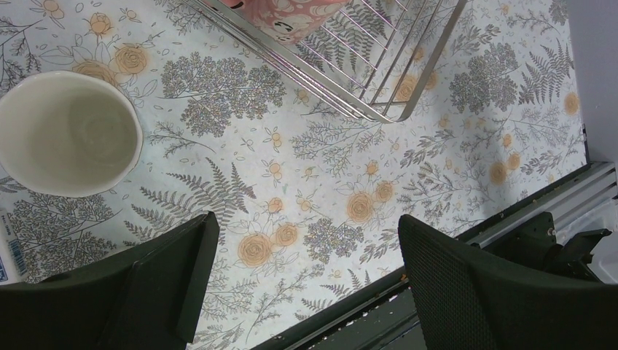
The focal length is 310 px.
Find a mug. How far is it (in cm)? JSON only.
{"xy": [71, 138], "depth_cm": 28.8}
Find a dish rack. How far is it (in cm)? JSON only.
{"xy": [350, 63], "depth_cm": 39.6}
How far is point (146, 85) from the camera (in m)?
0.315
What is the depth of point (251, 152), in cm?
35.9
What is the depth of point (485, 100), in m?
0.486
